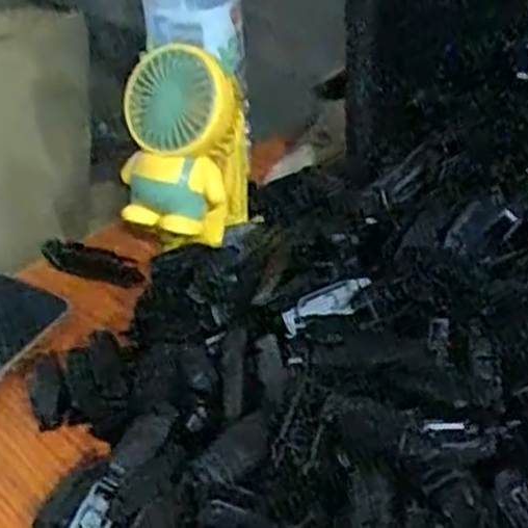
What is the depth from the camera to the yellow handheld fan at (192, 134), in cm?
49.9
